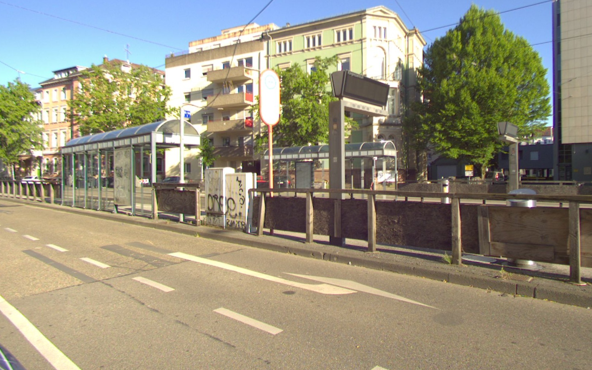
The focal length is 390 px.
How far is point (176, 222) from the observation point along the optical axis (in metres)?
10.8

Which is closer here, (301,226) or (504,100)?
(301,226)

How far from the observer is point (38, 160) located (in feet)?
208

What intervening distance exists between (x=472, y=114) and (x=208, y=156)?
82.5 feet

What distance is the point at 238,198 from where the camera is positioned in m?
8.94

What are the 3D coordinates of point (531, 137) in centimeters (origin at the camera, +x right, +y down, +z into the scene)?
(2061, -399, 3270)

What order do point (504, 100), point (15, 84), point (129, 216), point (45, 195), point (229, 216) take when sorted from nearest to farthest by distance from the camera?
point (229, 216), point (129, 216), point (45, 195), point (504, 100), point (15, 84)

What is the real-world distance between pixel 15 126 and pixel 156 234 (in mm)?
59314

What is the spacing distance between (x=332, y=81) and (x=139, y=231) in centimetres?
637

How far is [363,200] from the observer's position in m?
6.61

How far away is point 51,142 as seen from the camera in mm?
60850

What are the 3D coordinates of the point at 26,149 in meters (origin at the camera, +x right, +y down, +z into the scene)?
(-37.43, -4.84, 54.87)

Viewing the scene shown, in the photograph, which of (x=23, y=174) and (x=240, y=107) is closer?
(x=240, y=107)

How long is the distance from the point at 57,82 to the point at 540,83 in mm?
62956

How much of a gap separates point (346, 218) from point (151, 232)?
18.0ft

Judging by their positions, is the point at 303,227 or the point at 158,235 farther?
the point at 158,235

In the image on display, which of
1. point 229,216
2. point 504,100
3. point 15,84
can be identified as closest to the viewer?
point 229,216

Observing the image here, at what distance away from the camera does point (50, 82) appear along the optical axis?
204 ft

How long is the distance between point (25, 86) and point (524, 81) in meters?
65.8

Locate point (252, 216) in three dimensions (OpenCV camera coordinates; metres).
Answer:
(-0.99, 0.69, 8.88)

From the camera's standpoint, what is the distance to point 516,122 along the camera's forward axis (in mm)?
27657

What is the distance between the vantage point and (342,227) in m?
6.90

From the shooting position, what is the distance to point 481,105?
27742 mm
